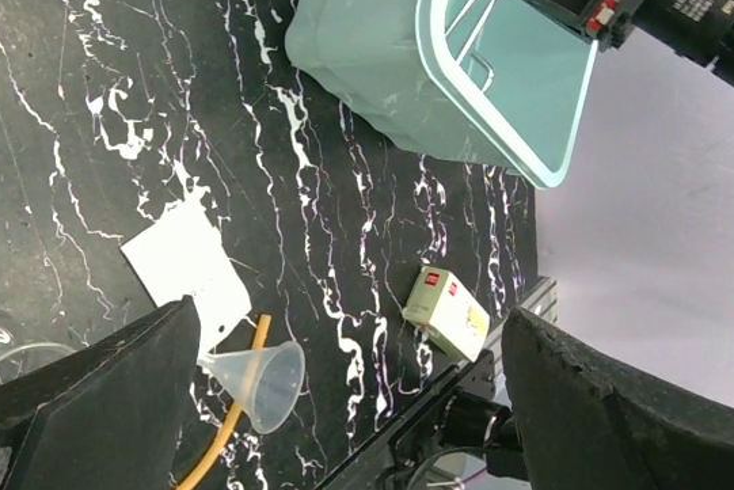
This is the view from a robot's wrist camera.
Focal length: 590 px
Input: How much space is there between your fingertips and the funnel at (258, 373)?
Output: 0.269 m
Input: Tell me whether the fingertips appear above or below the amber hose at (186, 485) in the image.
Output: Above
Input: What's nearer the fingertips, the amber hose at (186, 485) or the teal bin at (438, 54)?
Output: The teal bin
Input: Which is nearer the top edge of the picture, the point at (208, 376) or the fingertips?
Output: The fingertips
